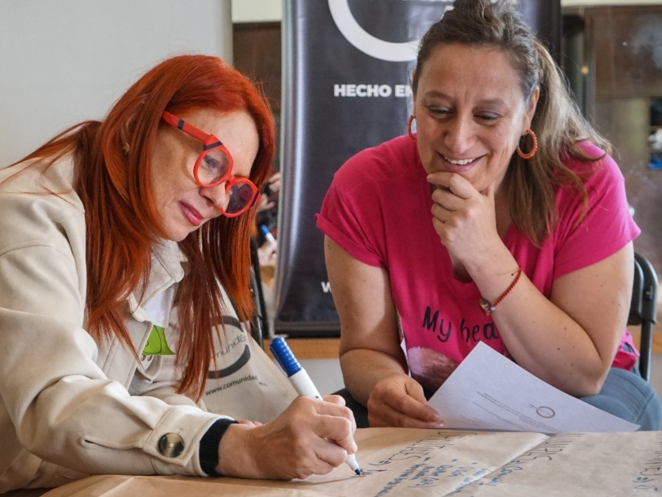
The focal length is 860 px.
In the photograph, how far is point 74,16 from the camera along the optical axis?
9.54 feet

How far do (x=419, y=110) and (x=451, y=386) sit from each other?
0.52 metres

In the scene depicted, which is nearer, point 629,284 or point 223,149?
point 223,149

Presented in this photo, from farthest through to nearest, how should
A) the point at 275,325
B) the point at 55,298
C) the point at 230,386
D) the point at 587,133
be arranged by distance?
the point at 275,325
the point at 587,133
the point at 230,386
the point at 55,298

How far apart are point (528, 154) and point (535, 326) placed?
0.31 metres

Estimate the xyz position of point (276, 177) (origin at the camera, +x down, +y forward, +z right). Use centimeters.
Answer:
(-24, 295, -19)

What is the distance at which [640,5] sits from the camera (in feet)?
10.8

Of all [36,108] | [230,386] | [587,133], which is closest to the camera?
[230,386]

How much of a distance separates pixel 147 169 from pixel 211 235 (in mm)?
233

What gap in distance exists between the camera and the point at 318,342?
2610 mm

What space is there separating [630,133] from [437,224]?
2.17 m

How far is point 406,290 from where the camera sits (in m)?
1.51

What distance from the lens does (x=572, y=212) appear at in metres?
1.50

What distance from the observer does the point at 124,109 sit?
42.6 inches

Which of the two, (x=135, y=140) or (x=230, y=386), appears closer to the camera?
(x=135, y=140)

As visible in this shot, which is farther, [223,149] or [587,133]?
[587,133]

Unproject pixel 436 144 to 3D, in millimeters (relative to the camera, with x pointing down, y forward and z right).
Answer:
(-175, 1467, 178)

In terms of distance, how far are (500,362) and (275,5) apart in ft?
6.89

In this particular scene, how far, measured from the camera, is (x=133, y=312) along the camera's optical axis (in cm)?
111

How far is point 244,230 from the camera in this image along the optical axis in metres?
1.28

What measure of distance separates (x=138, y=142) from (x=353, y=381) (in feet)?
1.99

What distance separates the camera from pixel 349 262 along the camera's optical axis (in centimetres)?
153

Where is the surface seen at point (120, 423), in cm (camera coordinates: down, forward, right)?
(17, 82, -20)
